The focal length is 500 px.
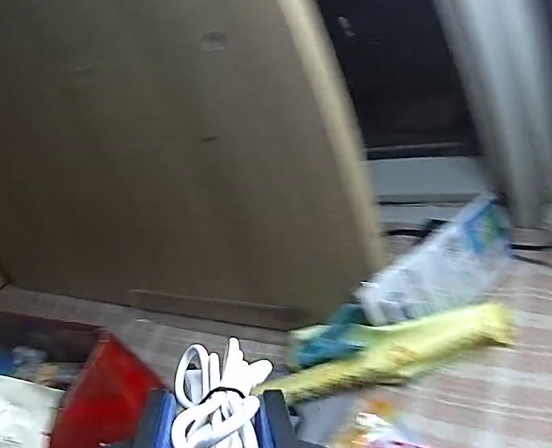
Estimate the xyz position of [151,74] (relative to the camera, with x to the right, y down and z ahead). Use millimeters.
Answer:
(-72, -91, 281)

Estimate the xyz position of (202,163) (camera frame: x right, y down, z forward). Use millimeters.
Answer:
(-45, -37, 302)

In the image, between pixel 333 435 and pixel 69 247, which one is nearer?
pixel 333 435

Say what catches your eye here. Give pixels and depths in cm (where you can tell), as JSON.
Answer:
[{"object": "yellow packet", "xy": [405, 350], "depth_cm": 27.1}, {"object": "white carton", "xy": [437, 269], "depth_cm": 28.4}, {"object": "coiled white USB cable", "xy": [216, 430]}, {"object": "teal clip", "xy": [325, 342], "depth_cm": 28.7}, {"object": "wooden board", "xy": [132, 100], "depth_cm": 30.2}, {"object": "red box", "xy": [100, 390], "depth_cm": 28.1}]

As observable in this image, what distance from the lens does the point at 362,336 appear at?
28.1 cm

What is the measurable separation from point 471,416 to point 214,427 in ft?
0.61

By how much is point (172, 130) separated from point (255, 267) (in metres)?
0.10

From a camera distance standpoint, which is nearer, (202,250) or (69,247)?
(202,250)

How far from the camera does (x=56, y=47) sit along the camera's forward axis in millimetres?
306

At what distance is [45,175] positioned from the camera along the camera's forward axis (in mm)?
411

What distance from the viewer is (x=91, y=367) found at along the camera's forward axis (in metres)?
0.28

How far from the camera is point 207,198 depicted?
318mm

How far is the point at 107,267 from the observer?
44.2cm

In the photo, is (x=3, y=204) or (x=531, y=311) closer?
(x=531, y=311)

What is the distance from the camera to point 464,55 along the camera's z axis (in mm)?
275

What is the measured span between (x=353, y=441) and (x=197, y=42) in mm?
232

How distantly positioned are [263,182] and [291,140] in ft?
0.12

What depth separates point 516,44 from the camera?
25.5 centimetres
